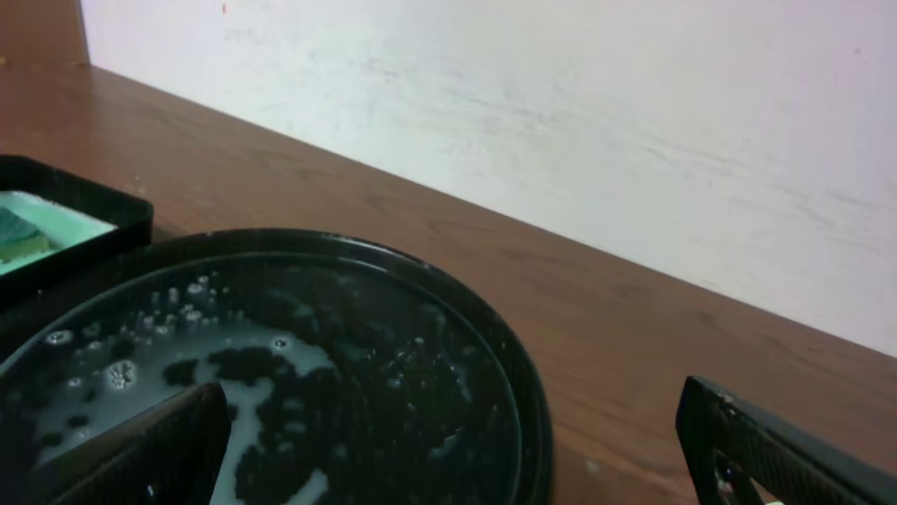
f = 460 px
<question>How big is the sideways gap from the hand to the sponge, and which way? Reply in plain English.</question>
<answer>It comes to 339 mm left.</answer>
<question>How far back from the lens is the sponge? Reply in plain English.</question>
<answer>360 mm from the camera.</answer>
